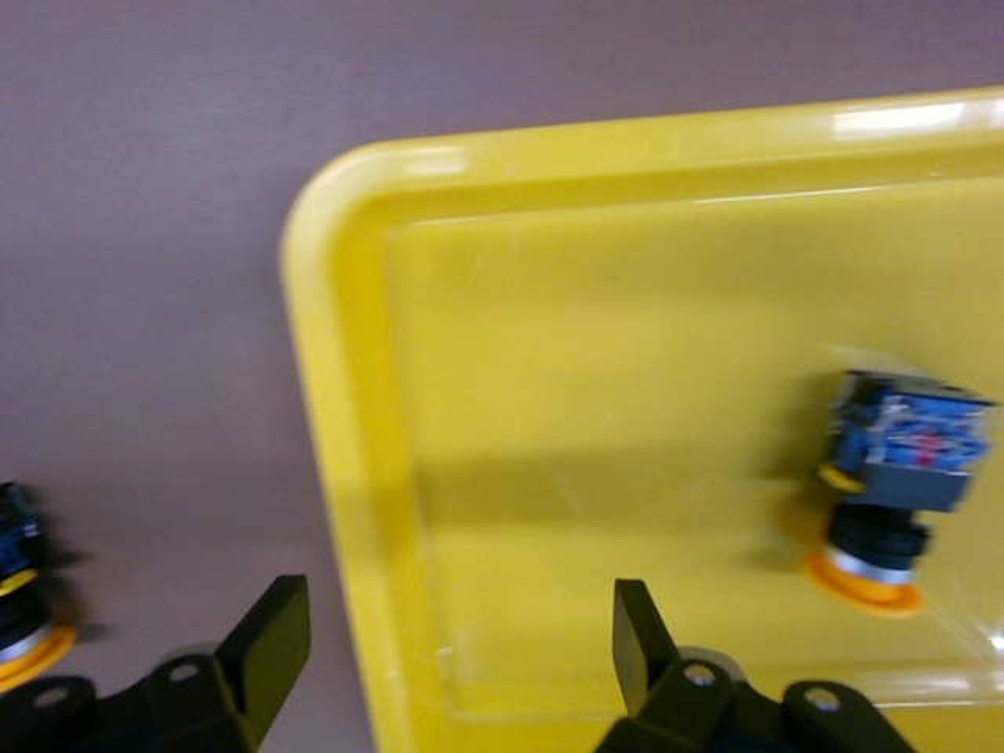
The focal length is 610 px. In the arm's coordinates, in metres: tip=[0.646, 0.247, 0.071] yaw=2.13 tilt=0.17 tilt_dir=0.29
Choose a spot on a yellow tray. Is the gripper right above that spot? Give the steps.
Yellow tray: pixel (353, 469)
Spot straight below the gripper: (484, 481)
Gap right in the picture: about -0.043 m
Gap up in the picture: about 0.016 m
Picture right, in the arm's axes = (cos(yaw), sin(yaw)) = (cos(2.13), sin(2.13)) = (-0.531, 0.848)
Picture up, in the arm's axes = (-sin(yaw), cos(yaw)) = (-0.848, -0.531)
Move = gap right * picture right + gap up * picture up = -0.043 * (-0.531, 0.848) + 0.016 * (-0.848, -0.531) = (0.009, -0.045) m
Goal = tip + move = (0.646, 0.247) + (0.009, -0.045) = (0.655, 0.202) m
Distance to move = sqrt(0.009^2 + (-0.045)^2) = 0.046 m
Lined up (within 0.02 m)? 0.046 >= 0.02, so no
